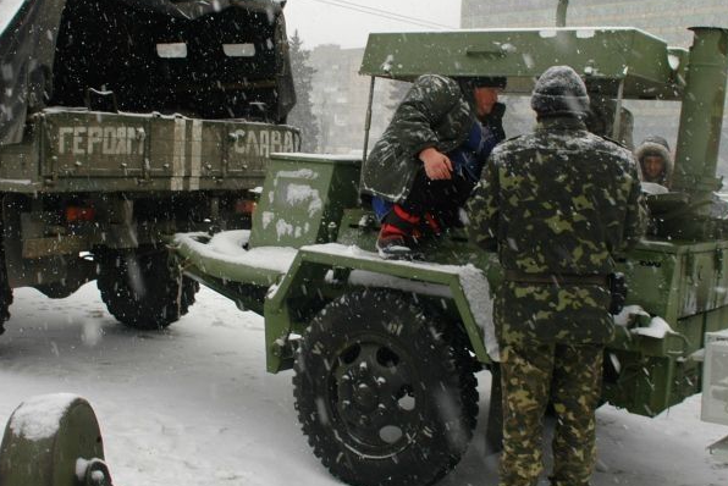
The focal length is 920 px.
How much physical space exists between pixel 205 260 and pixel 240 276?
1.28 ft

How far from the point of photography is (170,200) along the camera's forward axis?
23.8ft

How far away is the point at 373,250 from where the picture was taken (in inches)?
188

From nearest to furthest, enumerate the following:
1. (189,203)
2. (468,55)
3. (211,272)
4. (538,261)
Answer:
(538,261) → (468,55) → (211,272) → (189,203)

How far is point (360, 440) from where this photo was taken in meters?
4.46

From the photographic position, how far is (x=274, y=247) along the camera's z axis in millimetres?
5385

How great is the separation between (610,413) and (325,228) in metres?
2.49

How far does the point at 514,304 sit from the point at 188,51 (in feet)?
17.4

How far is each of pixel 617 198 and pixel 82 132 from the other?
3.83 meters

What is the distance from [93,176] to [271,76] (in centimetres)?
221

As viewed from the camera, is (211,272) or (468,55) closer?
(468,55)

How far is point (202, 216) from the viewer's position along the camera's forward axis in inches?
292

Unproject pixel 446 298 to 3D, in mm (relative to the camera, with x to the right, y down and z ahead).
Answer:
(391, 263, 4363)

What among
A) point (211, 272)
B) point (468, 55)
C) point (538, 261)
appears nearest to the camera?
point (538, 261)

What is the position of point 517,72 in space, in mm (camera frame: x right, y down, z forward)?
(711, -791, 4240)

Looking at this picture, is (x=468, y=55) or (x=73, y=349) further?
(x=73, y=349)

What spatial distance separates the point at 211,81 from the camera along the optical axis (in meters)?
8.23

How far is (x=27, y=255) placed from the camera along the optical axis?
635 cm

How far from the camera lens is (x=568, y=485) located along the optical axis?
3.84m

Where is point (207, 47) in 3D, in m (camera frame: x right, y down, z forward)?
(-1.36, -1.71, 8.10)

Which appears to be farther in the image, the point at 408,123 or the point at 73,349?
the point at 73,349

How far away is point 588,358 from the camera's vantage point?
376cm

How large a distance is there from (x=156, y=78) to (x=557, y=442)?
5.79 metres
